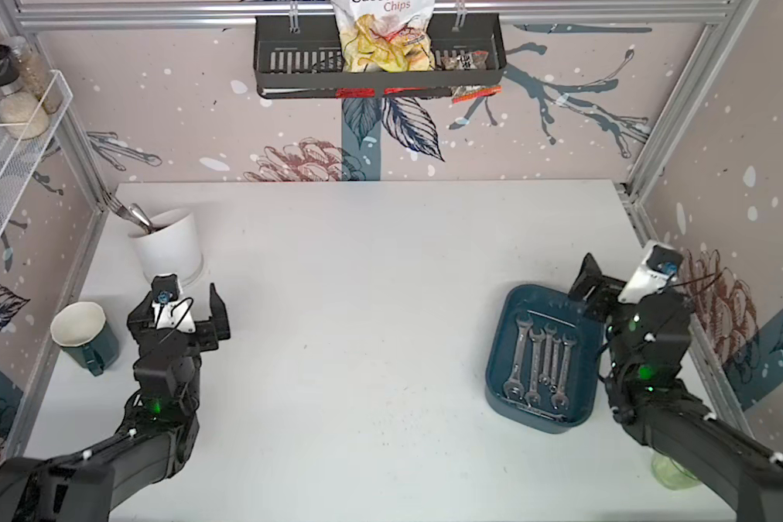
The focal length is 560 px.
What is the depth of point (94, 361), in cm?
88.2
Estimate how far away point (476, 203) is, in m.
1.21
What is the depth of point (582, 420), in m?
0.84
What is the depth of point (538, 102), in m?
1.15
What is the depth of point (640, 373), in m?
0.68
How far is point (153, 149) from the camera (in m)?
1.21
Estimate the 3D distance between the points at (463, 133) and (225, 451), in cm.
77.8
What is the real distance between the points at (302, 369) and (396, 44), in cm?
56.4
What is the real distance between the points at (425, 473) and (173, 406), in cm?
40.2
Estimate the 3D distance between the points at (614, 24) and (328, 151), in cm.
59.5
